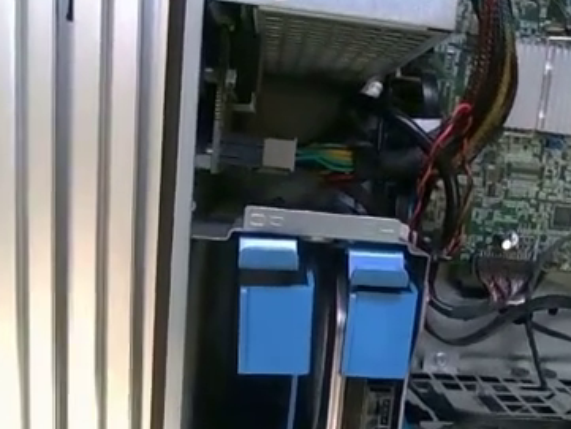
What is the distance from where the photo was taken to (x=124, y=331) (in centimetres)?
34.2

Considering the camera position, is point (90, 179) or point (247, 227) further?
point (90, 179)

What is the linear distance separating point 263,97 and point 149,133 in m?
0.07

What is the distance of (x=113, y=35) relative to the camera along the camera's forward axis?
32.8 centimetres

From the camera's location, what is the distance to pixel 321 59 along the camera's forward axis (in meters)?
0.23

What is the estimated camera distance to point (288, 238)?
0.17m

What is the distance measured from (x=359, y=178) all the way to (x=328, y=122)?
5.7cm

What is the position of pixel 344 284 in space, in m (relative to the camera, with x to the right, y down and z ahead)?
(0.017, 0.021, 0.182)

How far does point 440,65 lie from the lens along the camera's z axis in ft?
0.99

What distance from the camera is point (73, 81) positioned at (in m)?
0.33

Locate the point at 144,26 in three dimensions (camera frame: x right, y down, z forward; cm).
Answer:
(-7.0, -9.4, 32.8)

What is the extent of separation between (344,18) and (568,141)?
19.8 cm

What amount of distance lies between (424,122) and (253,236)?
12.6 centimetres

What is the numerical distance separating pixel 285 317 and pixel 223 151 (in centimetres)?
5.2

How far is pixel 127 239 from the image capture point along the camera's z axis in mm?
337

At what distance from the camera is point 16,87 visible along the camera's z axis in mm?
327

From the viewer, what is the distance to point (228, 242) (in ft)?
0.57

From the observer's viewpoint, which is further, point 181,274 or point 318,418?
point 318,418

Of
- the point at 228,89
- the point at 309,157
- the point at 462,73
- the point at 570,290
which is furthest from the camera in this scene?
the point at 570,290

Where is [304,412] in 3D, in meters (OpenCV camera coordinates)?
(0.006, 0.068, 0.207)

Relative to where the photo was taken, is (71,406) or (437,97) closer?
(437,97)

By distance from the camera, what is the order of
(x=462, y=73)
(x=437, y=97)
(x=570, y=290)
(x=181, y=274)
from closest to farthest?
(x=181, y=274)
(x=437, y=97)
(x=462, y=73)
(x=570, y=290)

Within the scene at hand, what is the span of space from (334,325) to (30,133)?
217 mm
